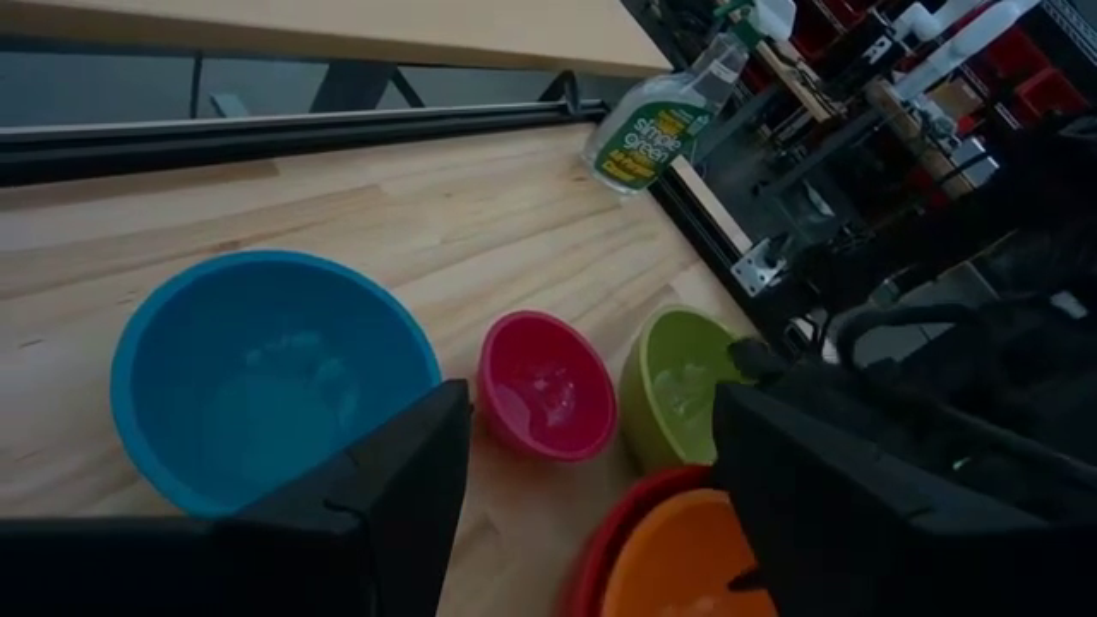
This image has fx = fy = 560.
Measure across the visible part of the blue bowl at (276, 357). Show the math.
True size ≈ 14.8 cm
Edge pixels: (124, 443), (381, 289)
Size in the image = √((381 - 124)² + (443 - 289)²) = 300 px
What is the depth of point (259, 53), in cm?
44.6
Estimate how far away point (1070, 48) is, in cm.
276.6
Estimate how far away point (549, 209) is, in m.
0.603
